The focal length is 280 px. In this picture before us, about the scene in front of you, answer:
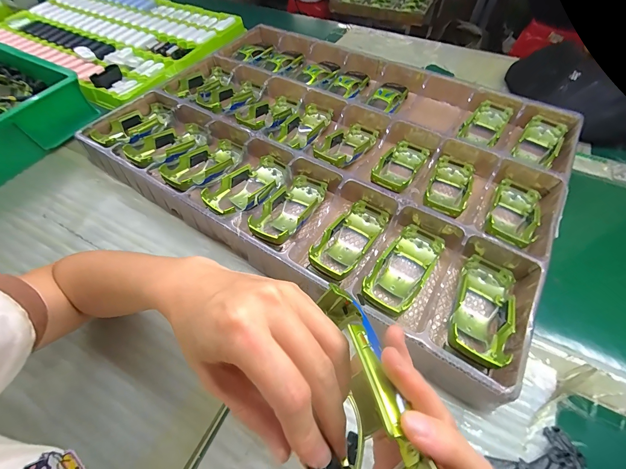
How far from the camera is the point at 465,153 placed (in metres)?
0.414

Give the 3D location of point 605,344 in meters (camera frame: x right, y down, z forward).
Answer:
(0.451, 0.169, 0.434)

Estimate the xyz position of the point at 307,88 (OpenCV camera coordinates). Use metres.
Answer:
(-0.010, -0.255, 0.489)

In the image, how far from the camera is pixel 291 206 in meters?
0.408

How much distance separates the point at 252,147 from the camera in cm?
44.7

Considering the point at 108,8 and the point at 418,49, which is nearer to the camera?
the point at 418,49

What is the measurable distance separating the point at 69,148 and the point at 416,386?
0.648 metres

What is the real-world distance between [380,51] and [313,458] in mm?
768

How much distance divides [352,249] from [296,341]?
0.783 feet

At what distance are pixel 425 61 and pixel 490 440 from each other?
0.699 m

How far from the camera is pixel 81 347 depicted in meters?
0.308

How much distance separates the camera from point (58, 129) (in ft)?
1.506

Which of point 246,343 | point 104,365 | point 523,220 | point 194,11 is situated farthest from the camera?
point 194,11

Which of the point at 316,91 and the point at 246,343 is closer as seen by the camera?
the point at 246,343

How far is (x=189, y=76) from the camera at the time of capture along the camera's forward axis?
0.545m

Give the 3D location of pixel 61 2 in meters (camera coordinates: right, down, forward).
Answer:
(-0.704, -0.649, 0.786)

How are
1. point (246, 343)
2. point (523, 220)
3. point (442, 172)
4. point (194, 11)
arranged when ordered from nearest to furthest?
1. point (246, 343)
2. point (523, 220)
3. point (442, 172)
4. point (194, 11)

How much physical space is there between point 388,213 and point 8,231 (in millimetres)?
523

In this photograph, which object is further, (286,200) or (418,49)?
(418,49)

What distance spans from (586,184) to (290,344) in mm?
665

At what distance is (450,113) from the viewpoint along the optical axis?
0.506m

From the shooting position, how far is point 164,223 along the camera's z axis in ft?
1.279

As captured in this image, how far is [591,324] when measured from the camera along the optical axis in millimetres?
458
